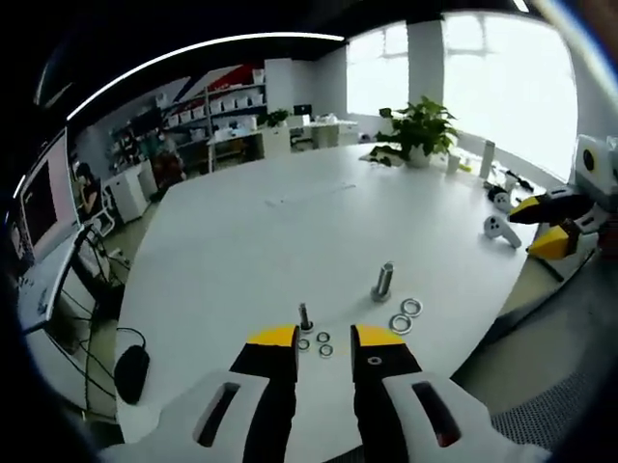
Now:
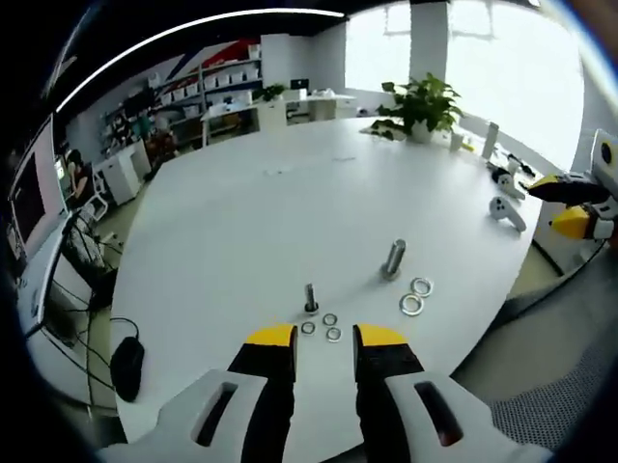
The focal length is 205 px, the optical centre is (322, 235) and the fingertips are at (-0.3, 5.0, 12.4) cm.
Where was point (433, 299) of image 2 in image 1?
[422, 319]
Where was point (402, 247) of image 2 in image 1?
[389, 270]
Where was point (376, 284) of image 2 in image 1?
[367, 304]
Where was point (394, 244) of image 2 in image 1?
[382, 268]
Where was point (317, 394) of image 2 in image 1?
[312, 404]
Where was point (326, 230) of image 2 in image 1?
[323, 255]
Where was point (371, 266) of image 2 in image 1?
[363, 288]
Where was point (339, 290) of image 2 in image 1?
[332, 311]
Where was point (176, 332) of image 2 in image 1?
[179, 342]
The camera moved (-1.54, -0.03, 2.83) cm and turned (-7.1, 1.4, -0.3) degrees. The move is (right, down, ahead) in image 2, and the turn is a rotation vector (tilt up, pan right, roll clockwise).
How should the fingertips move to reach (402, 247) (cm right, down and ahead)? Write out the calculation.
Match in image 1: (389, 270)
Lens distortion: too large to triangulate
Depth ≈ 25.1 cm
Right of the camera ≈ 10.4 cm
Down from the camera ≈ 1.6 cm
Offset = (right, down, depth) - fingertips = (10.4, 1.6, 25.1) - (-0.3, 5.0, 12.4) = (10.7, -3.4, 12.7) cm
Between the fingers? no
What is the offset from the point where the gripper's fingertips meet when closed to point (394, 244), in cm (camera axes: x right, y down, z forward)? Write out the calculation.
Match in image 1: (382, 268)
Lens distortion: small
Without the rotation = (382, 268) rotated by (7.1, -1.4, 0.3) degrees = (376, 242)
Shift in x = 376 - 394 = -18 px
Pixels from centre = 376 - 322 = 54 px
Depth = (focal length * move right - pixels from centre * move ahead) / shift = (205 * (-1.54) - 54 * 2.83) / (-18) = (-315.7 - 152.82) / (-18) = -468.52 / (-18) = 26.0 cm
Right of the camera ≈ 9.6 cm
Down from the camera ≈ 1.2 cm
Offset = (right, down, depth) - fingertips = (9.6, 1.2, 26.0) - (-0.3, 5.0, 12.4) = (9.9, -3.8, 13.6) cm
Between the fingers? no
